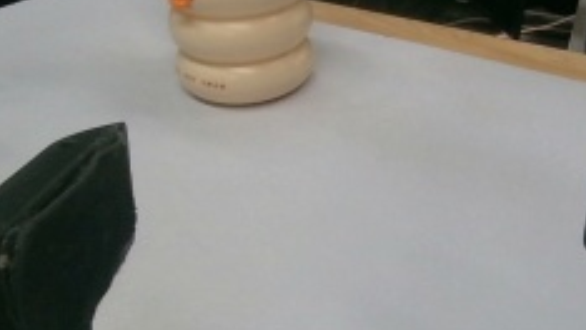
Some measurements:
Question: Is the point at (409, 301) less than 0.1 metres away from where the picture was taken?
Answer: No

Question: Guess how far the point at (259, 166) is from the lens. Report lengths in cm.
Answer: Its depth is about 32.5 centimetres.

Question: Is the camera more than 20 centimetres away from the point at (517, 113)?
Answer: Yes

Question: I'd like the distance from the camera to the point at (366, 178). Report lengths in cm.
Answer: Close to 30.9 centimetres.

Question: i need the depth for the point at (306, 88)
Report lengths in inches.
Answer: It's about 15.8 inches away.

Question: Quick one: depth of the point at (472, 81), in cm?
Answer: 39.8 centimetres from the camera.

